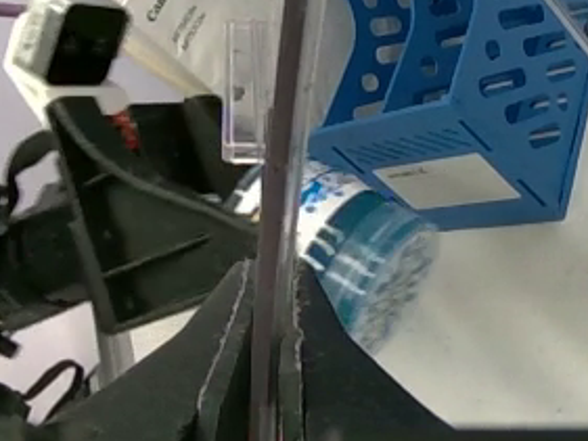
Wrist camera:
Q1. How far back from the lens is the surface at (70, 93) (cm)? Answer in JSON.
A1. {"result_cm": 38.2}

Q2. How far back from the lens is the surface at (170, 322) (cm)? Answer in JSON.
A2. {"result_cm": 77.3}

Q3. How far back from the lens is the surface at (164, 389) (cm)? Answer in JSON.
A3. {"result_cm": 8.6}

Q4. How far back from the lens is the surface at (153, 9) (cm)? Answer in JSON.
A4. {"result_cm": 50.8}

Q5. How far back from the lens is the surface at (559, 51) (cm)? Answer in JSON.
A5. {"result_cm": 52.3}

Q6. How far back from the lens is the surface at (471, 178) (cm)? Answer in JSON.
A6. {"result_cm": 51.2}

